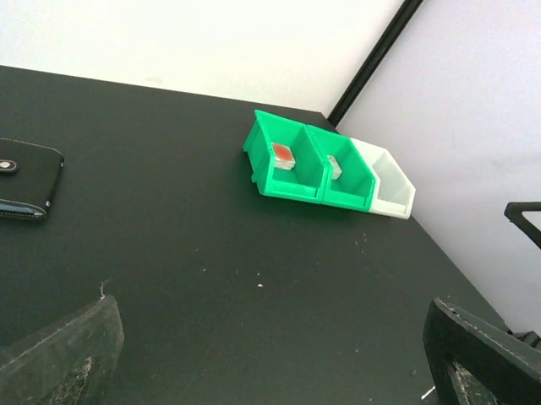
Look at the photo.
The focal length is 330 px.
distance camera the spot at pixel (500, 219)
Answer in centimetres.
Answer:
71.3 cm
Depth reading at the spot at pixel (486, 94)? Answer in centimetres.
Answer:
71.6 cm
From the camera's point of view, is the spot at pixel (424, 391) more than 20 cm away? (Y/N)
Answer:
Y
Checking: how far is the spot at pixel (300, 278) from my camera right now? Answer in centimetres.
Answer:
49.6 cm
